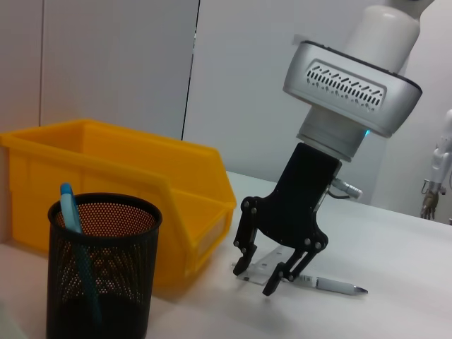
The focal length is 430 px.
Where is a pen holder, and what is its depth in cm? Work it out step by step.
Pixel: (111, 256)
Opposite edges: (48, 265), (154, 267)
Apparent size = sqrt((154 - 48)^2 + (267 - 265)^2) = 106 px
Actual size ≈ 7.6 cm
Distance from the camera = focal length * actual size / apparent size = 430 * 7.6 / 106 = 30.8 cm
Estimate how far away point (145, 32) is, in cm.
64.8
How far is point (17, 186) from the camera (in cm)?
44.3
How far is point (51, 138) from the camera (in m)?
0.49
